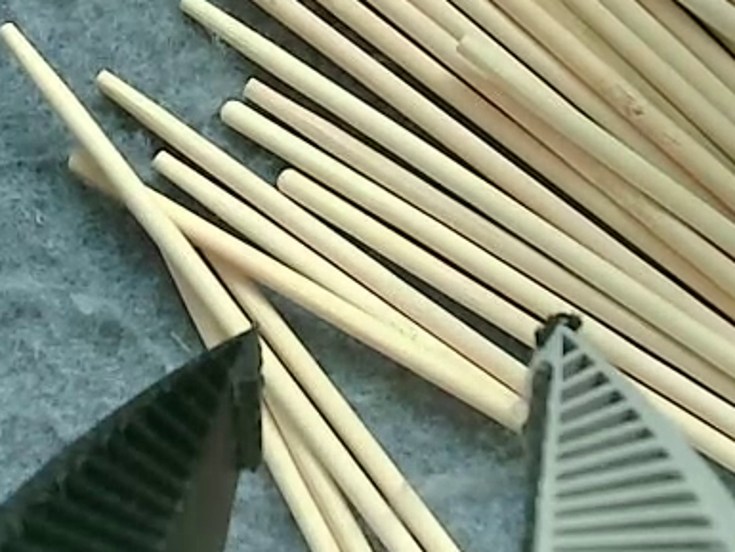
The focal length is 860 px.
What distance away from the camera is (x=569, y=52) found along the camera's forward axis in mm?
185

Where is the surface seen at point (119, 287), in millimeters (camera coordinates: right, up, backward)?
(-54, -3, -185)

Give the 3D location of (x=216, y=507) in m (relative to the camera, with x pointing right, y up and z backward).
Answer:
(-0.020, -0.031, -0.116)

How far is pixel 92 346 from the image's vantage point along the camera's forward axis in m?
0.184

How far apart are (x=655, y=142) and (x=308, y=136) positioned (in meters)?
0.073

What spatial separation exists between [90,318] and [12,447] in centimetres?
3.2

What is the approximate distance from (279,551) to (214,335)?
4.8 centimetres

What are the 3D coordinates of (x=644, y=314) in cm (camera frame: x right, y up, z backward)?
(5.7, -0.8, -18.6)

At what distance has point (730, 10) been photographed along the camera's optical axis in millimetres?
186

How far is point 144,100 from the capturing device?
0.602ft

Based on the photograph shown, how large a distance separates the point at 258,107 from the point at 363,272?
4.3cm

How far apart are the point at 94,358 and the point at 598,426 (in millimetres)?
114

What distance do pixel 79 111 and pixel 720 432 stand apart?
0.491ft

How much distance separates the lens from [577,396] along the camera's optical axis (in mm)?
119

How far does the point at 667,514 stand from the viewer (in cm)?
9.7

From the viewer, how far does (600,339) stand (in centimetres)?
18.6

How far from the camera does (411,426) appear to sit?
0.618 ft

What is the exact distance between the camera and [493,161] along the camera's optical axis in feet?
0.614
